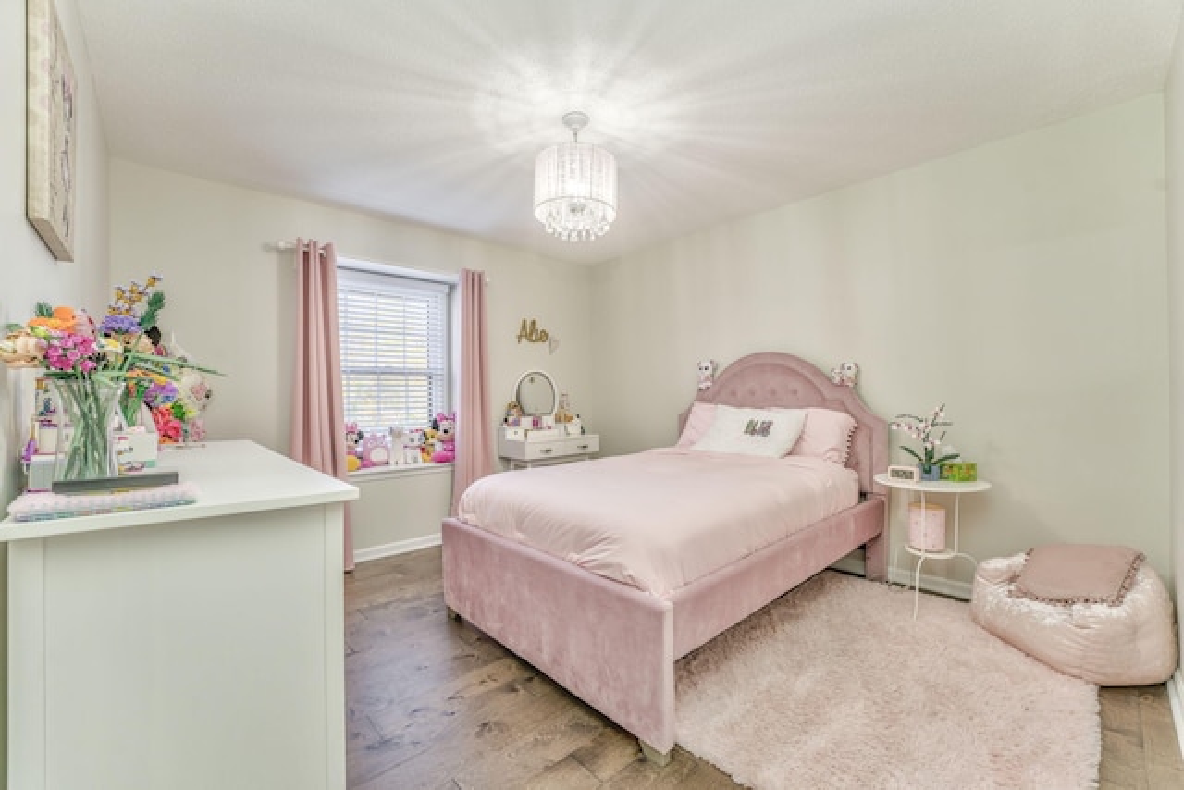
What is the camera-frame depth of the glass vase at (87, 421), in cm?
103.7
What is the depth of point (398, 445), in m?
3.80
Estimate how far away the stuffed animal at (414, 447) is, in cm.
392.9
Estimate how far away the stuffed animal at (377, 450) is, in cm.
372.1
